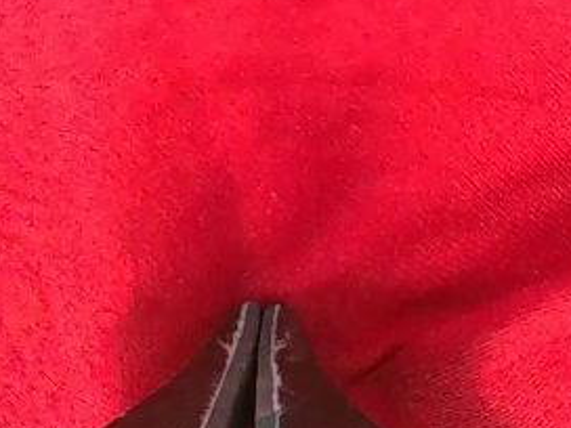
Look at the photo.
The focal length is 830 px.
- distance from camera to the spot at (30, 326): 15.0 centimetres.
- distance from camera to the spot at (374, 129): 13.0 centimetres.
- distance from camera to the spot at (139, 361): 14.9 centimetres.
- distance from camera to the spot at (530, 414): 13.5 centimetres.
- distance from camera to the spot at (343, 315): 13.8 centimetres.
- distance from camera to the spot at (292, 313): 14.1 centimetres.
